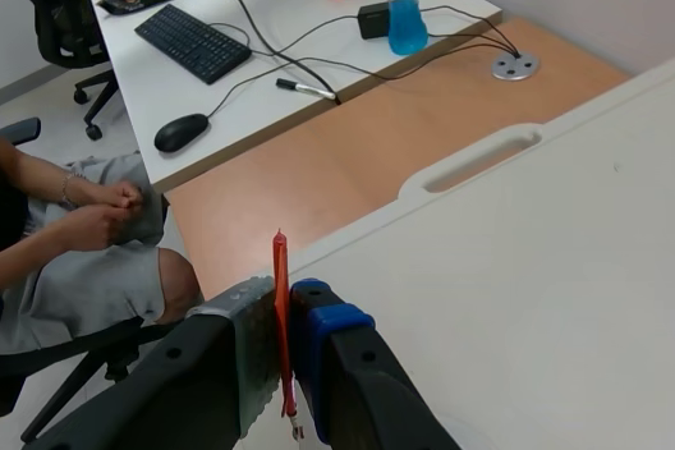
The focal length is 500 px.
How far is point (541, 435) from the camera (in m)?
0.275
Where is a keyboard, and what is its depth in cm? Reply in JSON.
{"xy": [192, 42], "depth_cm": 107.0}
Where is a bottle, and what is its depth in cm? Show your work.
Location: (408, 30)
Edge pixels: (391, 19), (421, 16)
Size in pixels = √((421 − 391)² + (19 − 16)²) = 30 px
Real size ≈ 5.2 cm
Depth = focal length × real size ÷ size in pixels = 500 × 5.2 ÷ 30 = 86.7 cm
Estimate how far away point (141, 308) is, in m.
1.019
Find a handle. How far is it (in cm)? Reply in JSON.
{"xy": [425, 183], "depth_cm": 41.1}
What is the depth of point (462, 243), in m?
0.359
